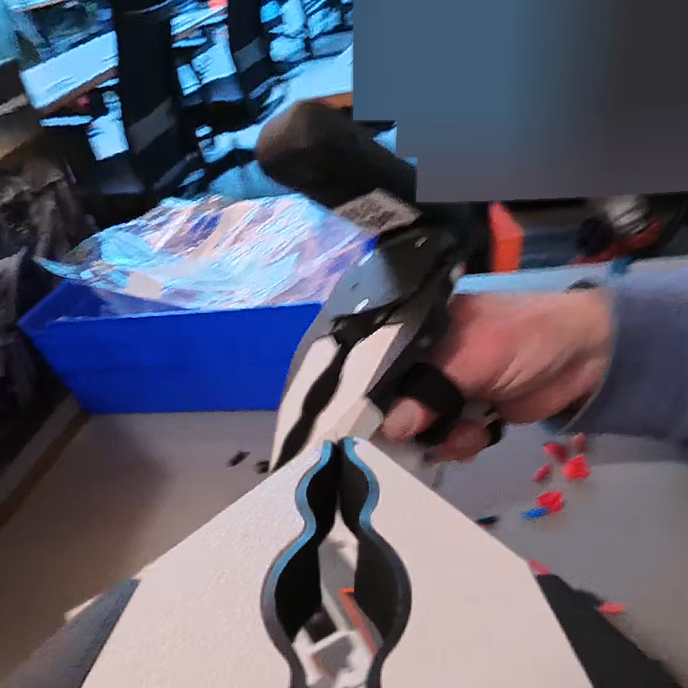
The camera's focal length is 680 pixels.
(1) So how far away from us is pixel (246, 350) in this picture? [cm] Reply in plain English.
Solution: 55 centimetres.
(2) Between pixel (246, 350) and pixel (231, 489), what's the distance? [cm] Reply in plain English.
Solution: approx 11 centimetres
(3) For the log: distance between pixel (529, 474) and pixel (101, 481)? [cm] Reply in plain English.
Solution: roughly 34 centimetres
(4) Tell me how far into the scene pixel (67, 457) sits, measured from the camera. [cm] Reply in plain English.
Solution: 59 centimetres, roughly.
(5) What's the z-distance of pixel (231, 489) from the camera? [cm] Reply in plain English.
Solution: 50 centimetres, roughly.
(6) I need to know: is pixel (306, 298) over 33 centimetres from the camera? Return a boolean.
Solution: True
